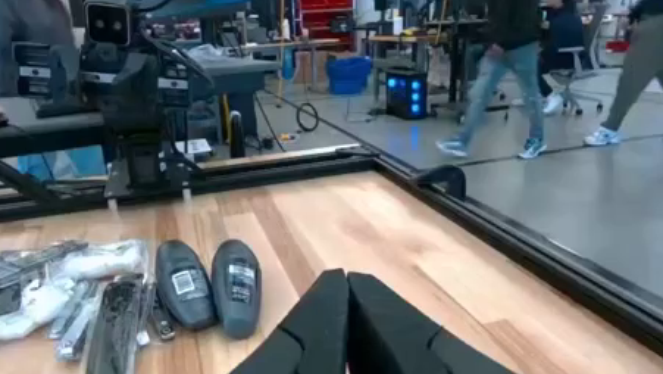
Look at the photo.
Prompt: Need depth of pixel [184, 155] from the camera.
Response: 75.1 cm

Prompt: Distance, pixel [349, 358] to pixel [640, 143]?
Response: 472.3 cm

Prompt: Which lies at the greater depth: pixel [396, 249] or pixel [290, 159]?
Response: Pixel [290, 159]

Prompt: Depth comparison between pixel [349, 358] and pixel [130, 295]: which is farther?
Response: Pixel [130, 295]

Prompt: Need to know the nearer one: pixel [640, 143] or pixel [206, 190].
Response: Pixel [206, 190]

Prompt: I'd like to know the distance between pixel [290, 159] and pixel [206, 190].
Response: 16.2 cm

